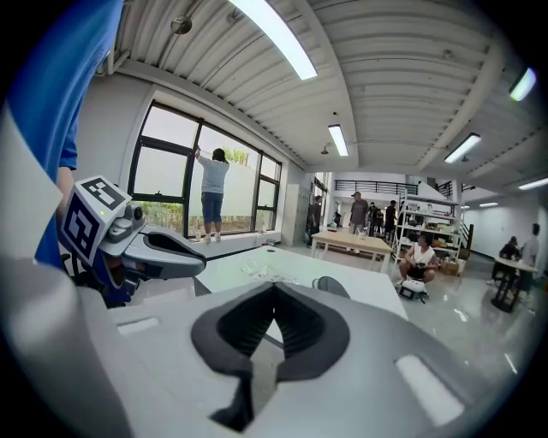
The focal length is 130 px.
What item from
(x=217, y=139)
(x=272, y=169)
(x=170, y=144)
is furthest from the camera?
(x=272, y=169)

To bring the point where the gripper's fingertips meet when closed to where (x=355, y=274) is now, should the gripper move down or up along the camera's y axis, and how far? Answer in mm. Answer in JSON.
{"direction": "down", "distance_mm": 248}

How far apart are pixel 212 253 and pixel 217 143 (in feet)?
6.844

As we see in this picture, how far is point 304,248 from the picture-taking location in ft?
11.484

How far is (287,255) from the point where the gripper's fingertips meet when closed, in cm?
71.3

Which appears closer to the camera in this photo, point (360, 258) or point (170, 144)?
point (170, 144)

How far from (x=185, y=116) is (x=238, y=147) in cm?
122.4

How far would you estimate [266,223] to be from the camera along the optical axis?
360.7cm

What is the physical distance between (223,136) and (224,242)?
6.881ft

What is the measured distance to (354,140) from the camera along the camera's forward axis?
7.193ft

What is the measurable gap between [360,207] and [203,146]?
3.689 m

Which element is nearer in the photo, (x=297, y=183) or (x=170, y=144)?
(x=170, y=144)

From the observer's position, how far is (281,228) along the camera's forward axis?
370.9 centimetres

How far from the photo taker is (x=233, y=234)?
271.7 centimetres

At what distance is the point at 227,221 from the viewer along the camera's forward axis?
2642 millimetres

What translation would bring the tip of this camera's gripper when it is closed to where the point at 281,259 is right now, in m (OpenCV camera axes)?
(0.052, 0.188, 0.613)

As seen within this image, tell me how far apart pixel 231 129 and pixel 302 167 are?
2601mm

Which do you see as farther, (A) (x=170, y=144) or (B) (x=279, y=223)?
(B) (x=279, y=223)

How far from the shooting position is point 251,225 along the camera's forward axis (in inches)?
124.60

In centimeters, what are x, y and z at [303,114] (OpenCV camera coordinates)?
(52.9, -182.6, 187.5)

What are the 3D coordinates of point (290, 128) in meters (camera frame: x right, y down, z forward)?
(0.360, -1.862, 2.362)

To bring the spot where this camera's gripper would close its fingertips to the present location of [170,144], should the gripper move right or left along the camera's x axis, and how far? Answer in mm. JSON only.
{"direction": "left", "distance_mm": 1610}

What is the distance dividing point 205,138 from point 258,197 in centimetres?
173.2

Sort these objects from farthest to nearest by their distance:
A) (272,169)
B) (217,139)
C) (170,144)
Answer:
(272,169) > (217,139) > (170,144)

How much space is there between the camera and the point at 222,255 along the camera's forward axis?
2279mm

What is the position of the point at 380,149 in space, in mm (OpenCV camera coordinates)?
(2575, -1652, 2346)

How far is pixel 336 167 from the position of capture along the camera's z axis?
144.89 inches
